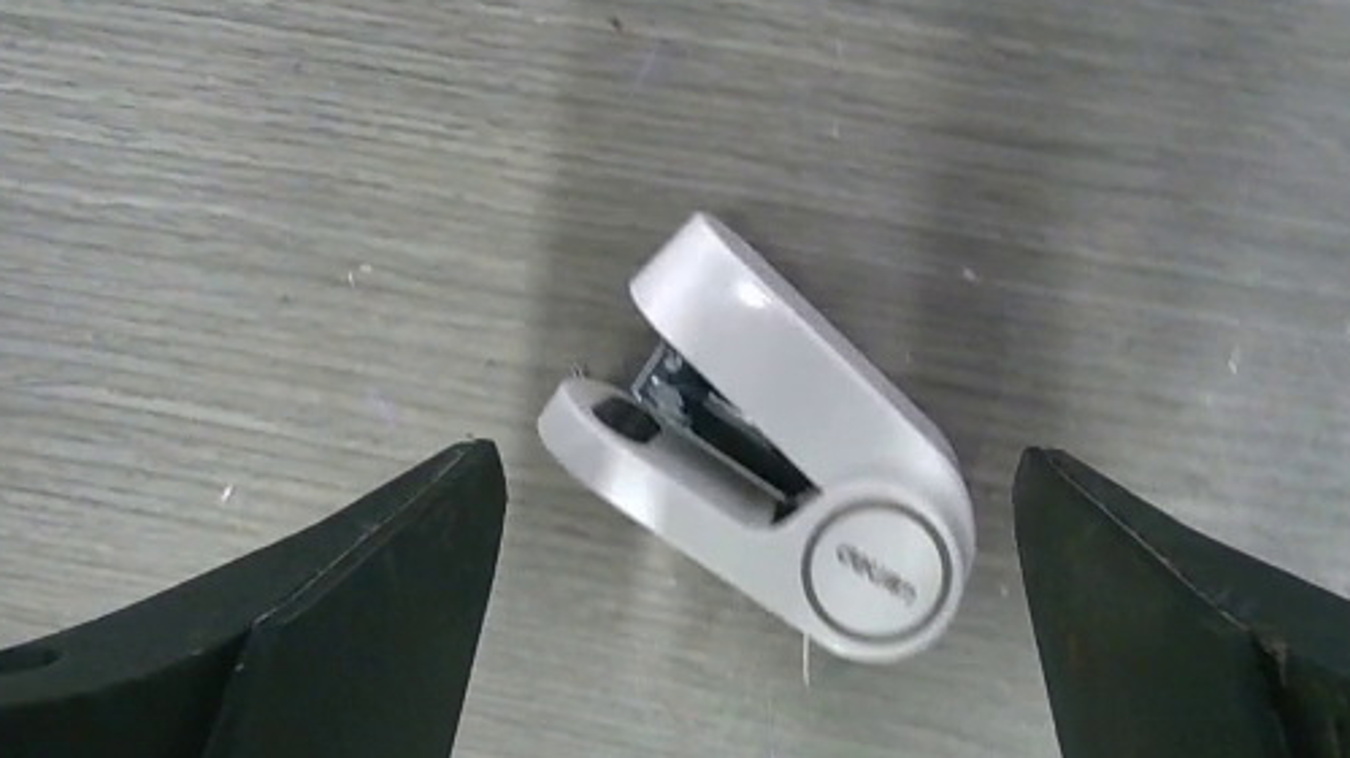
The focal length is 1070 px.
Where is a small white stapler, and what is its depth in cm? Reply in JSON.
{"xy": [764, 450], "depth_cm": 15.5}
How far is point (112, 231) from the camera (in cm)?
18.3
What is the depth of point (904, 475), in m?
0.147
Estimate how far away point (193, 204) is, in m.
0.180
